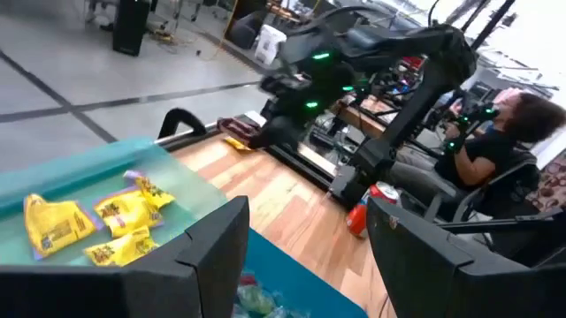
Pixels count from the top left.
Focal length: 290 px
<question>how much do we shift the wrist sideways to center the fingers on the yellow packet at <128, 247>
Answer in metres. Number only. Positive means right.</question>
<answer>-0.204</answer>
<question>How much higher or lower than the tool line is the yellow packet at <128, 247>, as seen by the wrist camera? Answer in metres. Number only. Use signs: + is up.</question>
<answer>-0.165</answer>
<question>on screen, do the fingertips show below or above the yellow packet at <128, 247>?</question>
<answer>above</answer>
